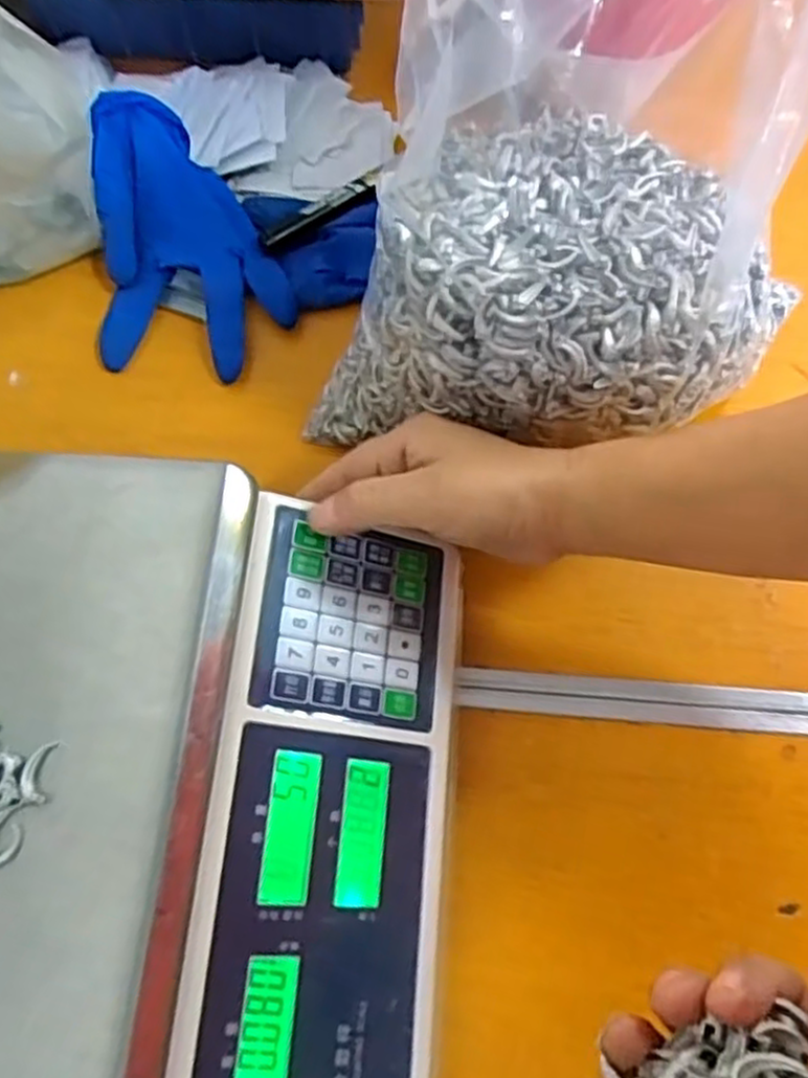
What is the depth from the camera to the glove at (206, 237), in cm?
46.3
